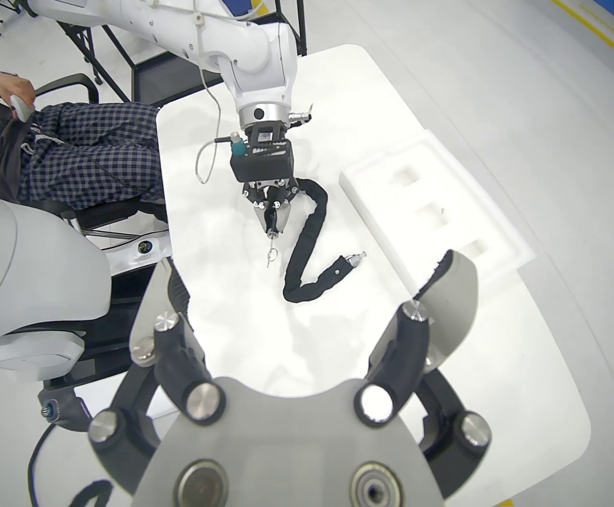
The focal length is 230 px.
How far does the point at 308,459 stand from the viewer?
0.050 metres

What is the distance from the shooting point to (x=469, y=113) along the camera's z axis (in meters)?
1.227

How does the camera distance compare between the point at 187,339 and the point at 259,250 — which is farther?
the point at 259,250

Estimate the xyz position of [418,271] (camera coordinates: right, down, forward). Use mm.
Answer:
(198, 47, 376)

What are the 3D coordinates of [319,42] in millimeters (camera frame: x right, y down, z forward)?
(143, -1419, 1538)

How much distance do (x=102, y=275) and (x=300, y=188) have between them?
41.7 centimetres

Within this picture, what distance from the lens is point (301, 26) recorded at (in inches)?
32.89

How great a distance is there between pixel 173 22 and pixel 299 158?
0.996 feet

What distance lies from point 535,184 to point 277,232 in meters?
1.417

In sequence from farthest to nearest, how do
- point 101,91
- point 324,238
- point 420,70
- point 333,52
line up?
point 101,91, point 420,70, point 333,52, point 324,238

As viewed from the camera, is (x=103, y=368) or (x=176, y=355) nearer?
(x=176, y=355)

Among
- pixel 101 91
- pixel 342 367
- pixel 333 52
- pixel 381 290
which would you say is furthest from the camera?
pixel 101 91

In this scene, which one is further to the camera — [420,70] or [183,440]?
[420,70]

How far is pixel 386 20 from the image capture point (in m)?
1.542

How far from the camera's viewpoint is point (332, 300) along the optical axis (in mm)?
410

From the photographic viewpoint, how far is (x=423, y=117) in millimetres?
1257

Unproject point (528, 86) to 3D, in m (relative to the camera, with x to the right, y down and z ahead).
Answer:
(1.405, -0.958, 1.233)

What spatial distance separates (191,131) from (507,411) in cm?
85.2

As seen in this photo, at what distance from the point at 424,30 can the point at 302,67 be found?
1595mm

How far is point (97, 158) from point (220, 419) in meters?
0.863

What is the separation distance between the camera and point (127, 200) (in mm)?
696

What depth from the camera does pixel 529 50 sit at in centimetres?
131.9

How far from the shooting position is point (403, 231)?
403 millimetres
